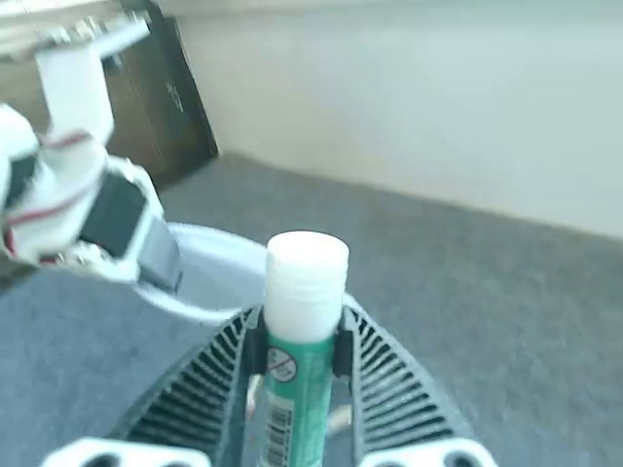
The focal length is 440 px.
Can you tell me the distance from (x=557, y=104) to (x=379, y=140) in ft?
0.731

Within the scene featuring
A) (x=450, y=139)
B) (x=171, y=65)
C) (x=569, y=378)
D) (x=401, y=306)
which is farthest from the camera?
(x=171, y=65)

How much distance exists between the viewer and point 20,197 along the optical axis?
0.567 feet

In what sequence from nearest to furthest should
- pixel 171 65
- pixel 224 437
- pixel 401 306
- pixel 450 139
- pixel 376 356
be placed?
pixel 224 437
pixel 376 356
pixel 401 306
pixel 450 139
pixel 171 65

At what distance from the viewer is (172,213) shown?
2.244 feet

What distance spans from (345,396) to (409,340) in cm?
8.0

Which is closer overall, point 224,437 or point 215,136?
point 224,437

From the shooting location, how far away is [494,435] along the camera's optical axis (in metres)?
0.322

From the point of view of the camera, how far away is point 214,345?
10.7 cm

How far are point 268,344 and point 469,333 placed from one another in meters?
0.321

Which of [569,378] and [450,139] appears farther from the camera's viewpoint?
[450,139]

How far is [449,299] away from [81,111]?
35.5cm

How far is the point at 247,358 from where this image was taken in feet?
0.364

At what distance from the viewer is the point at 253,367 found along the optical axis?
11.3 centimetres

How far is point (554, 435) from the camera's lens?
314 millimetres

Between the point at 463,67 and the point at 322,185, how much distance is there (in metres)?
0.268

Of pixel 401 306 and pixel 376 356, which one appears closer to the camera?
pixel 376 356

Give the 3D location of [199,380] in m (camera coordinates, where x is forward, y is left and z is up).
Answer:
(0.094, 0.026, -0.031)

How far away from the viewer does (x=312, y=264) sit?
0.356ft

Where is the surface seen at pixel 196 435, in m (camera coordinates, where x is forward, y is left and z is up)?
(0.082, 0.024, -0.038)

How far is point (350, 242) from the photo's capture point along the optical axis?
538mm

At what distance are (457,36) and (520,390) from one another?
34.6 centimetres

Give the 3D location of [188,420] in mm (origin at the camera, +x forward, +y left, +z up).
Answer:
(85, 26, -36)
